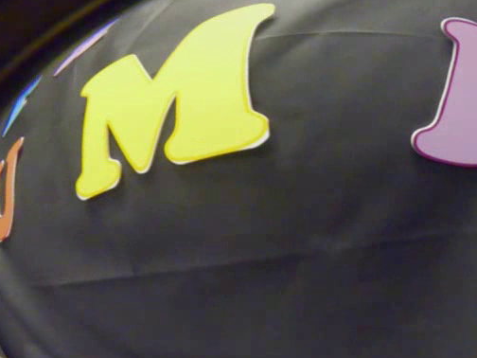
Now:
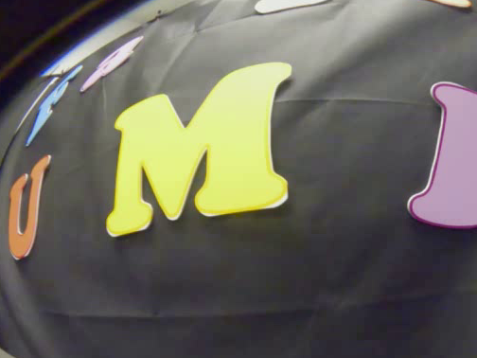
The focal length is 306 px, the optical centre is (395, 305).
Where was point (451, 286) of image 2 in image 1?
[458, 230]
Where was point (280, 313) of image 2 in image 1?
[268, 261]
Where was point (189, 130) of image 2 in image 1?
[157, 81]
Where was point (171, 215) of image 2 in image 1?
[141, 168]
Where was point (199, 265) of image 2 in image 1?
[177, 217]
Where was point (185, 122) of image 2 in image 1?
[152, 74]
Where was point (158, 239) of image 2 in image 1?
[129, 195]
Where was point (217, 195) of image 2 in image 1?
[188, 141]
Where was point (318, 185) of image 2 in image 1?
[306, 120]
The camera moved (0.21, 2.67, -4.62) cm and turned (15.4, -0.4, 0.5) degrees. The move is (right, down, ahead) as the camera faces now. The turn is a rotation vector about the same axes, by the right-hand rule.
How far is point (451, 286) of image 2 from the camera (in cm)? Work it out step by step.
Match in image 1: (458, 230)
Lens distortion: too large to triangulate
Depth ≈ 48.8 cm
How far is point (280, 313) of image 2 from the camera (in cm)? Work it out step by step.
Match in image 1: (268, 261)
Lens distortion: too large to triangulate
Depth ≈ 46.3 cm
